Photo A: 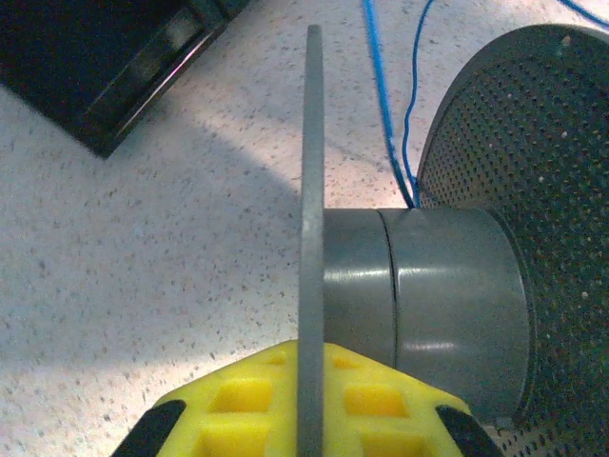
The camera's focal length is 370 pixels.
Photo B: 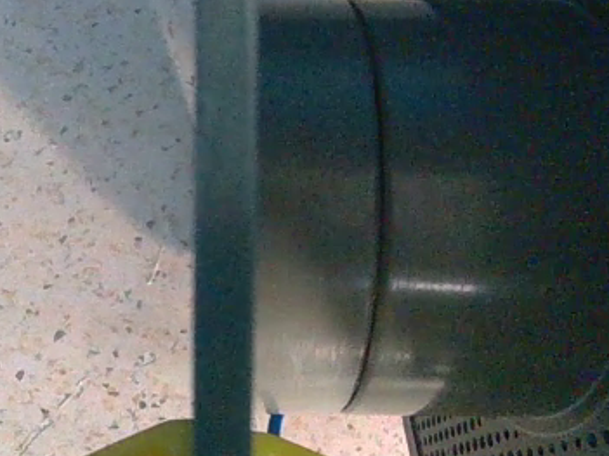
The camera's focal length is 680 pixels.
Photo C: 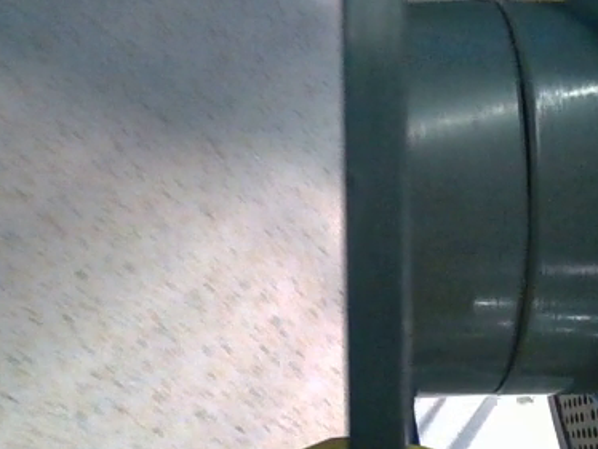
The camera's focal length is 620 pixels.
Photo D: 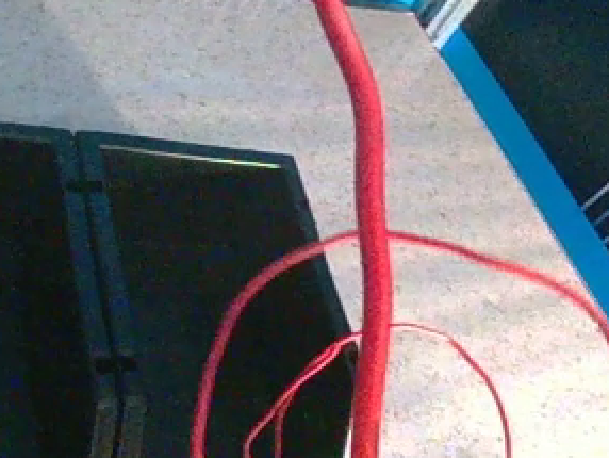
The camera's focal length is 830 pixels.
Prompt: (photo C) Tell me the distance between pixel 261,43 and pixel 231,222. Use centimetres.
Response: ~12 centimetres.

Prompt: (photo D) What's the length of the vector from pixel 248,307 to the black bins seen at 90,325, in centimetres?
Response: ~14 centimetres.

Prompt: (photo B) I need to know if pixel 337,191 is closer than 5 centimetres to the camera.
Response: No.

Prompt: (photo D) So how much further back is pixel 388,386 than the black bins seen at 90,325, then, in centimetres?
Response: ~16 centimetres.

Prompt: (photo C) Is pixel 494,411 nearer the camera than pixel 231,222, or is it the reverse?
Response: Pixel 231,222.

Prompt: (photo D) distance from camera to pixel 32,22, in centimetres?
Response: ~54 centimetres.

